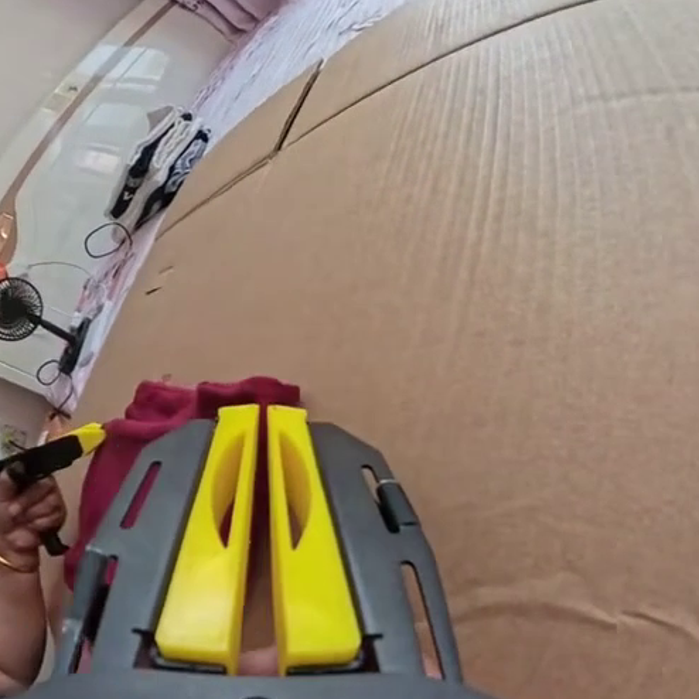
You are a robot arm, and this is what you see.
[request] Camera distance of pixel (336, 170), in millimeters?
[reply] Approximately 478 mm
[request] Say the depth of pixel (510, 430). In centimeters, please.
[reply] Approximately 20.1 cm
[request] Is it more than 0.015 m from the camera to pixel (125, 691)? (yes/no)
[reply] Yes
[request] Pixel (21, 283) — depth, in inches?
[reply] Approximately 42.1 in
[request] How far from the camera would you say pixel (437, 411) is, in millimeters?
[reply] Approximately 235 mm
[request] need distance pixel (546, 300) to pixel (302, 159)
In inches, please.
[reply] Approximately 18.4 in
